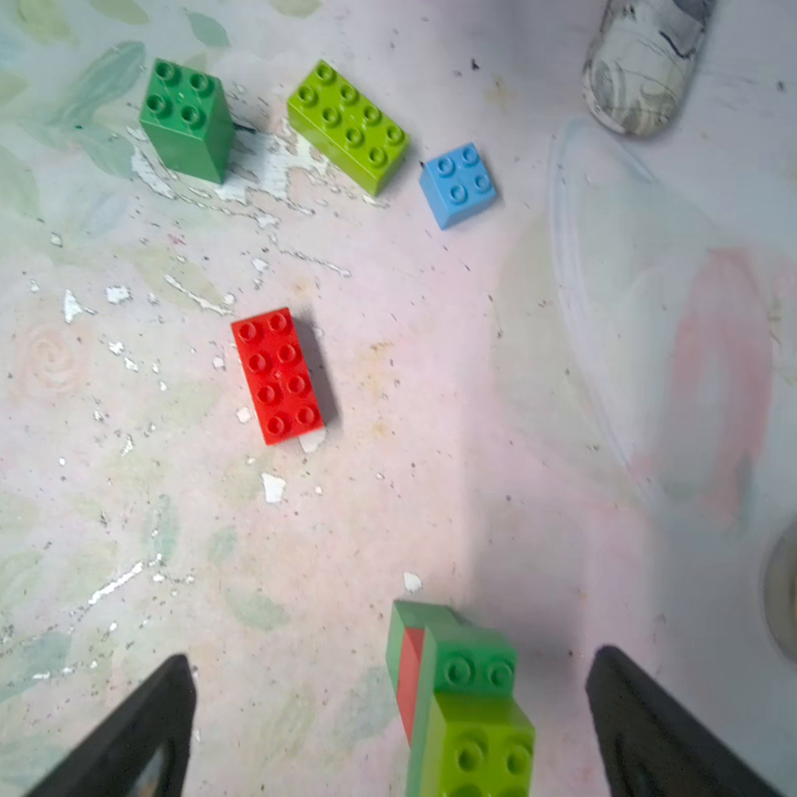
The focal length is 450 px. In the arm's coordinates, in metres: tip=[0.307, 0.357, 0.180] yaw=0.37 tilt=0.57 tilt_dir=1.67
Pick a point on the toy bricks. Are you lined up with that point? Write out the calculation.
Toy bricks: pixel (470, 695)
Going straight down, the gripper lands at: (335, 528)
Gap right in the image ≈ 0.042 m
Gap up in the image ≈ -0.038 m
Image right, in the arm's axes = (cos(yaw), sin(yaw)) = (cos(0.37), sin(0.37)) = (0.932, 0.362)
Image up, in the arm's axes = (-sin(yaw), cos(yaw)) = (-0.362, 0.932)
Move = gap right * image right + gap up * image up = 0.042 * (0.932, 0.362) + (-0.038) * (-0.362, 0.932) = (0.053, -0.020) m
Target = tip + move = (0.307, 0.357) + (0.053, -0.020) = (0.360, 0.337) m
Distance to move = sqrt(0.053^2 + (-0.020)^2) = 0.057 m
Lined up (within 0.02 m)? 0.057 >= 0.02, so no
